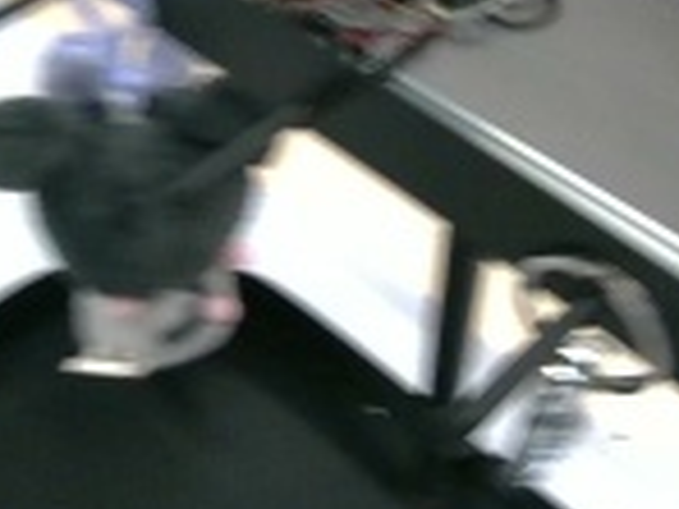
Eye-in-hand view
Prompt: Is it the case that the point at <672, 135> is closer to the camera than the plush toy at <121, 208>? (yes/no)
Response: no

Prompt: Depth check: which is nearer the camera, the point at <139, 213> or the point at <474, 84>? Tell me briefly.
Response: Pretty sure it's the point at <139, 213>.

Prompt: Depth order question: does the point at <676, 309> come after the point at <185, 217> going away from the camera? (yes/no)
Response: no

Prompt: From the plush toy at <121, 208>, how far is the point at <474, 84>, in centimeters? Round it. Tell me briefly.
Response: Just about 116 cm.

Prompt: Can you tell how far the point at <621, 43> is from the camera, in centimeters? Round it. Tell me briefly.
Response: Its depth is about 142 cm.

Prompt: Work out how far the point at <144, 405> is from the camera's viewpoint. (in centimeters) Round it. Tell me briefly.
Response: Roughly 36 cm from the viewpoint.

